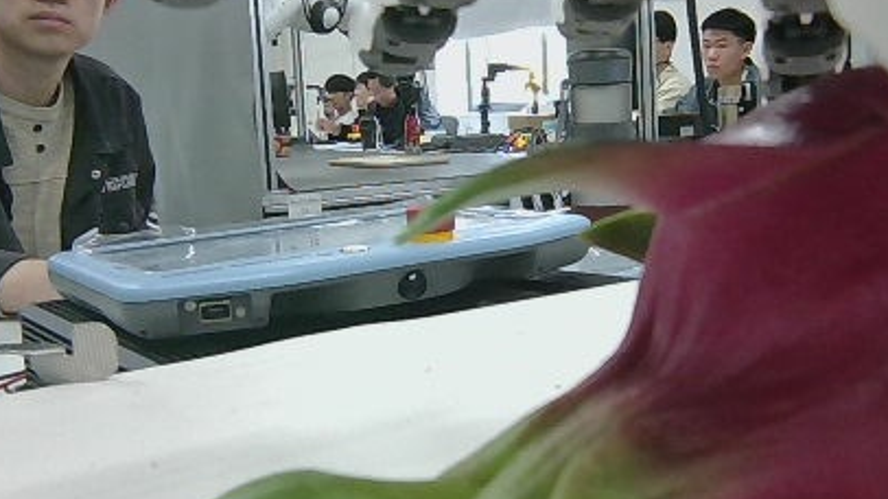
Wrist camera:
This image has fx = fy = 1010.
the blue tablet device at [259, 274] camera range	51.5 cm
